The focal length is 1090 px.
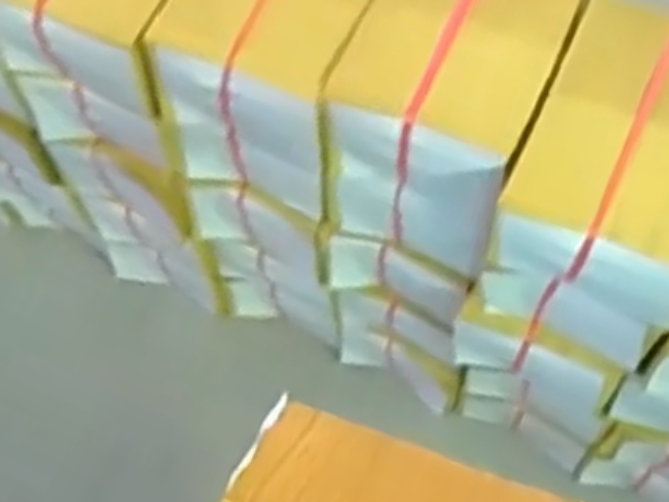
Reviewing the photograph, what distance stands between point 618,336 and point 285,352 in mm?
539

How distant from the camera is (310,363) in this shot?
1.37m

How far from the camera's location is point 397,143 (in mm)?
875

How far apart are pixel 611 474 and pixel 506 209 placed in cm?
53.8

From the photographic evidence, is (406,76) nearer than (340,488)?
No

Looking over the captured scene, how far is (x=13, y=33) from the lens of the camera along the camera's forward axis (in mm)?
946

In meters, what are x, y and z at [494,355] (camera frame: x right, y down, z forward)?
(0.153, 0.099, 1.041)

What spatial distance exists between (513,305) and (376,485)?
1.954 ft

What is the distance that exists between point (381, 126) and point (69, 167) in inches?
17.09

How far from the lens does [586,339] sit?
963mm

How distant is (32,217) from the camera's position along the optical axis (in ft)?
4.60

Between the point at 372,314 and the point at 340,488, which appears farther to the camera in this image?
the point at 372,314

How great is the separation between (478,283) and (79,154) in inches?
16.81

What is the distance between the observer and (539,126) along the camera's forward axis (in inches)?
32.64

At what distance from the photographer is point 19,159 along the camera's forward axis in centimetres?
120.7

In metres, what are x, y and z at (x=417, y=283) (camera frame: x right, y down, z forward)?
(0.081, 0.031, 1.062)

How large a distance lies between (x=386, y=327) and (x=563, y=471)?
0.27 m

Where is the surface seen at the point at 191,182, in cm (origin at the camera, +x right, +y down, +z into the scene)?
(-14.1, -6.8, 107.6)

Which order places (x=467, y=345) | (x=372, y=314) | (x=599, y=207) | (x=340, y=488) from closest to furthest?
(x=340, y=488) < (x=599, y=207) < (x=467, y=345) < (x=372, y=314)

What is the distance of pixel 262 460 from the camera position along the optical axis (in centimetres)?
37.8

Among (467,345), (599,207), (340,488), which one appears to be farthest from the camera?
(467,345)

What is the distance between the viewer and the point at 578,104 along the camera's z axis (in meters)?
0.84
